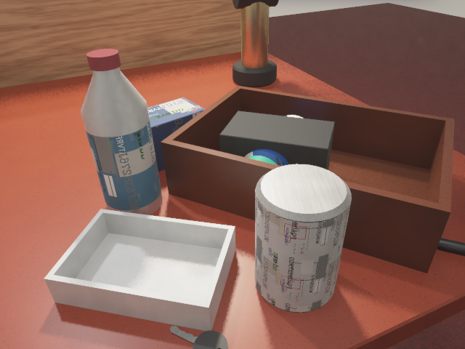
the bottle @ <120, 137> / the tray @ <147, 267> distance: 13.1 cm
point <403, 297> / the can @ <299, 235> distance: 13.9 cm
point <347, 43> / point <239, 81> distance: 347.9 cm
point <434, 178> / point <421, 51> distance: 368.5 cm
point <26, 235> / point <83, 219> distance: 6.2 cm
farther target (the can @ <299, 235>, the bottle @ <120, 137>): the bottle
